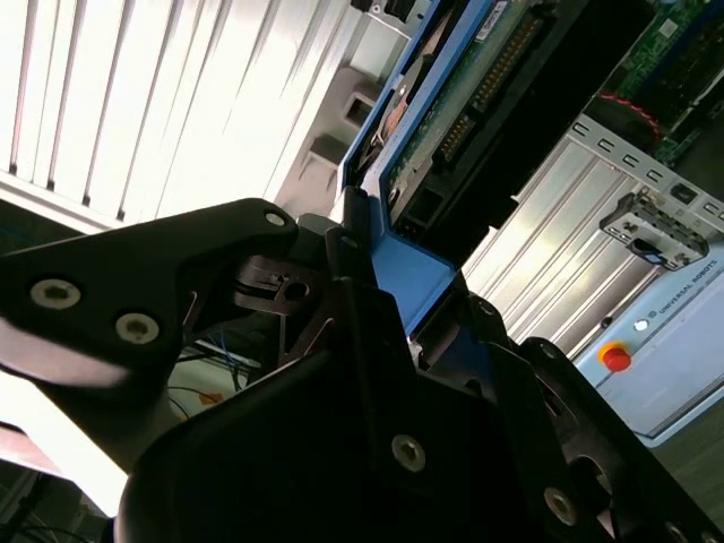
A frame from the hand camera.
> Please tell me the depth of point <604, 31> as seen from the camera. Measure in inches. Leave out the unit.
4.2
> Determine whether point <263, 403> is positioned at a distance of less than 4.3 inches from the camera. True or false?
True
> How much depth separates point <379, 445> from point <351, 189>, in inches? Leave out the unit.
3.7
